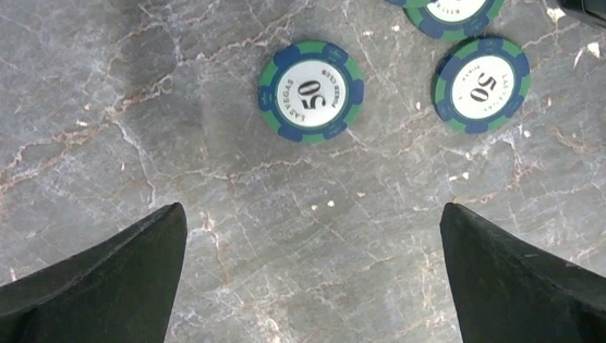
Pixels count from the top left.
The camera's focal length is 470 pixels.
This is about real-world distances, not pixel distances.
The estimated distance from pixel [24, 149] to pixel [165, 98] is 5.5 cm.
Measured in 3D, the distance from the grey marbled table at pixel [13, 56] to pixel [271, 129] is 9.1 cm.
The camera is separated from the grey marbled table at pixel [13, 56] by 15.9 cm.
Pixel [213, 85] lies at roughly 17.3 cm from the camera.
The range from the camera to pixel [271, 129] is 18.4 cm.
